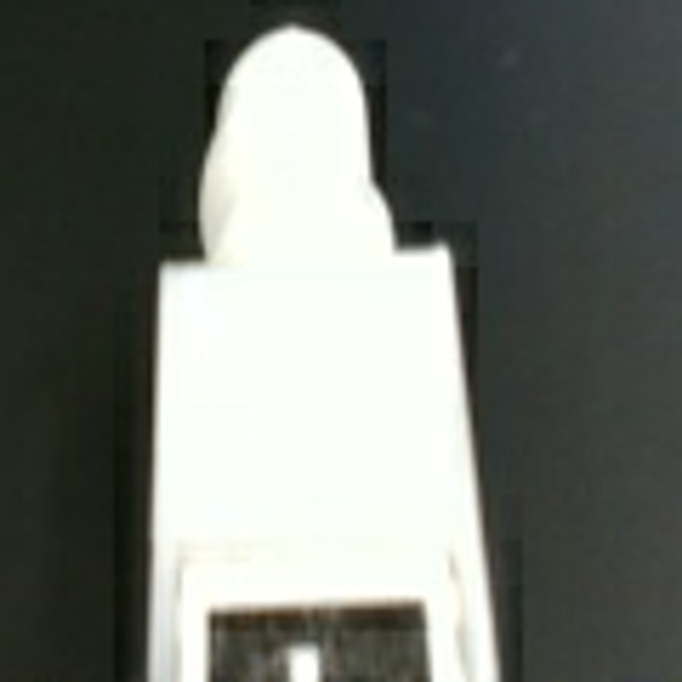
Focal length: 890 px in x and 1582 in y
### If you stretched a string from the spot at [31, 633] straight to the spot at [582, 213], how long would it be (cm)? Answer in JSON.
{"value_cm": 10.5}

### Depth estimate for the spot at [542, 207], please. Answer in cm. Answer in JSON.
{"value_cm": 16.9}

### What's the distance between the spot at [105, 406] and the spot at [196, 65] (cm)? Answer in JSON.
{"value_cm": 4.7}

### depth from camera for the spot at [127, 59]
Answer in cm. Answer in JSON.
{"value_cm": 17.4}

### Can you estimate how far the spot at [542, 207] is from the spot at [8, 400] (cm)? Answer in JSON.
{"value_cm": 9.7}

